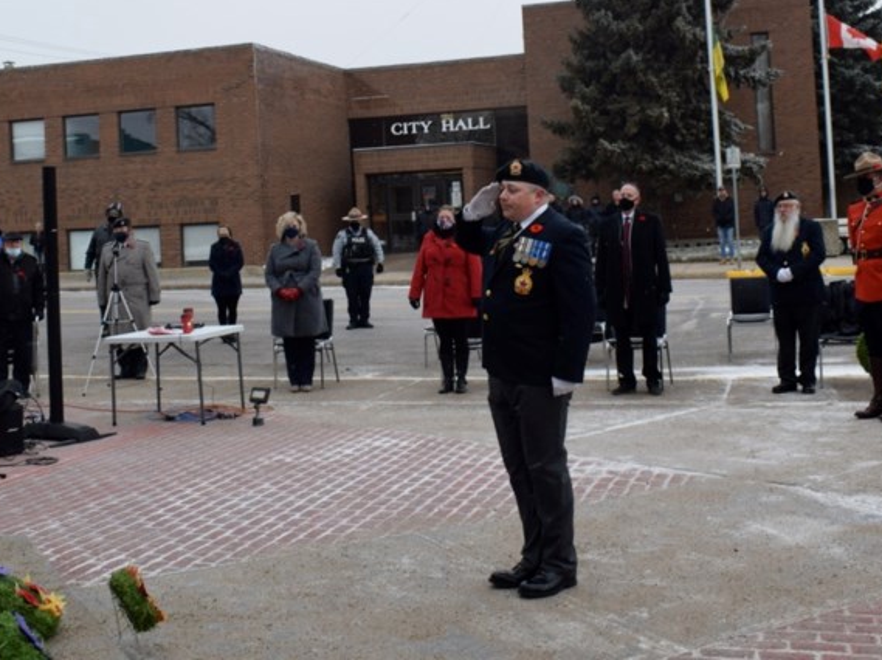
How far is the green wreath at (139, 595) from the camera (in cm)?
500.4
